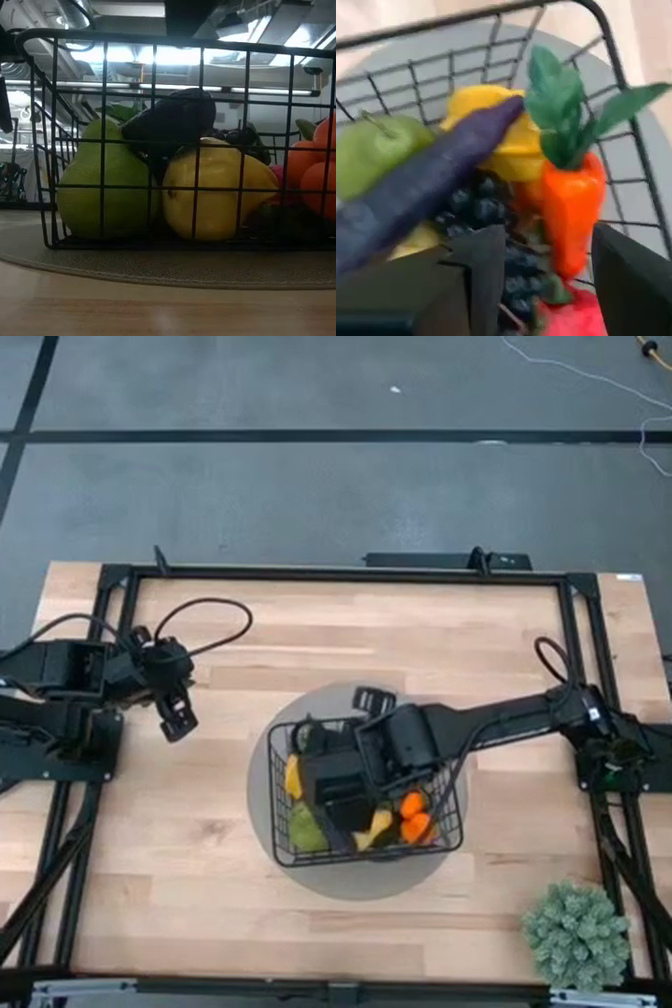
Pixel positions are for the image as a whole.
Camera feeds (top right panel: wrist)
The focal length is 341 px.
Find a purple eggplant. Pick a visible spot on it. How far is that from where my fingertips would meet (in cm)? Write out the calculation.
Where the fingertips would meet: pixel (537, 245), depth ≈ 10.9 cm
Purple eggplant: pixel (401, 200), depth ≈ 19.5 cm
Forward = object depth - fingertip depth = 19.5 - 10.9 = 8.6 cm
Right of the fingertips ≈ -6.9 cm
Down from the fingertips ≈ -1.1 cm
Total distance = √(forward² + right² + down²) = √(8.6² + (-6.9)² + (-1.1)²) = 11.1 cm
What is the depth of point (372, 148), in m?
0.22
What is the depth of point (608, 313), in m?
0.09
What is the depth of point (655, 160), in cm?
33.3
